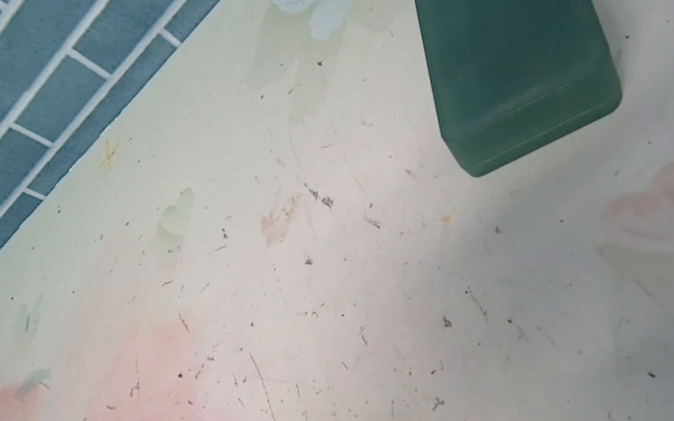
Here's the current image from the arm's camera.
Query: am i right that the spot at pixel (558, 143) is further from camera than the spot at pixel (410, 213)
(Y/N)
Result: N
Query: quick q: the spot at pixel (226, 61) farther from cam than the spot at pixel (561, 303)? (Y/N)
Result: Y
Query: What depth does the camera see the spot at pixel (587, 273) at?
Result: 181 millimeters
